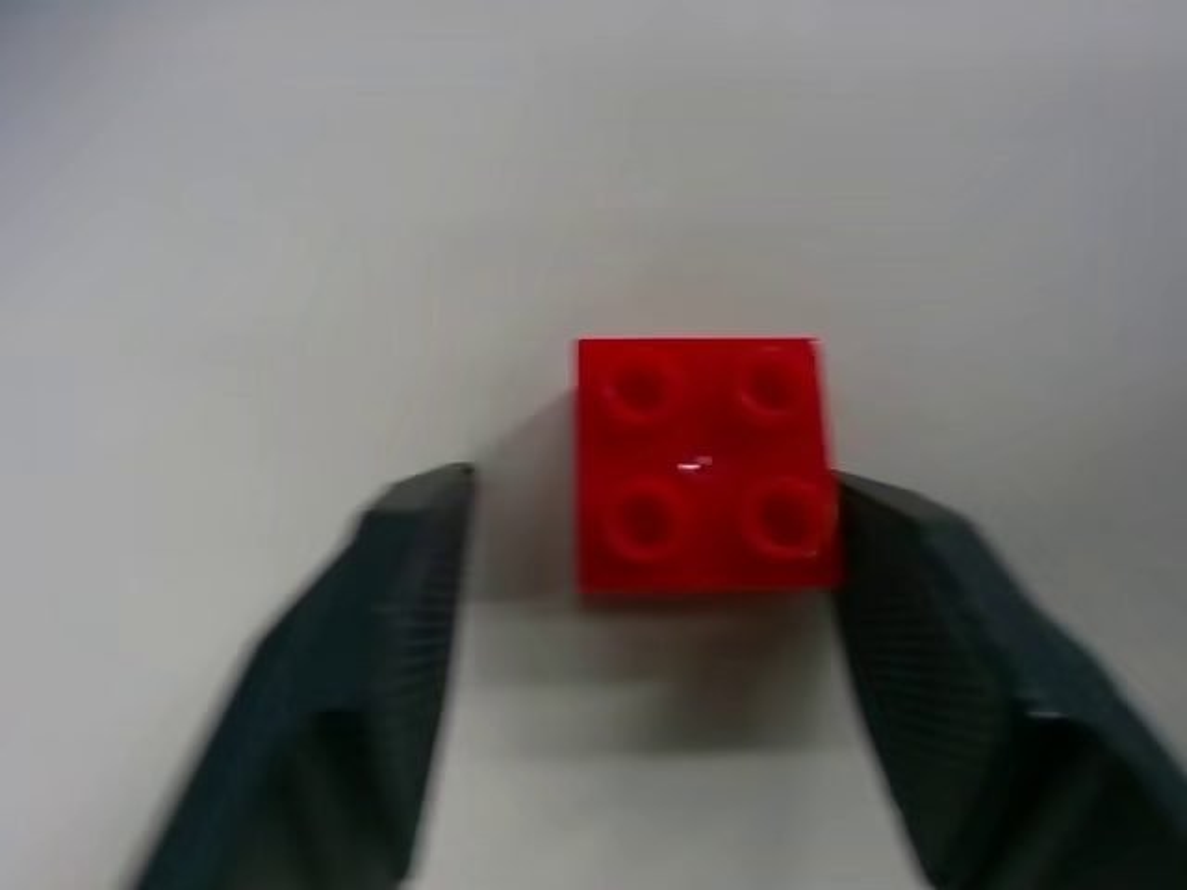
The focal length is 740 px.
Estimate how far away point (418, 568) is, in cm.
7.5
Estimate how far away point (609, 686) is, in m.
0.096
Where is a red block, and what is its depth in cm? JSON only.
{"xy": [707, 486], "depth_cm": 8.9}
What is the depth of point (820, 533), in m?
0.086
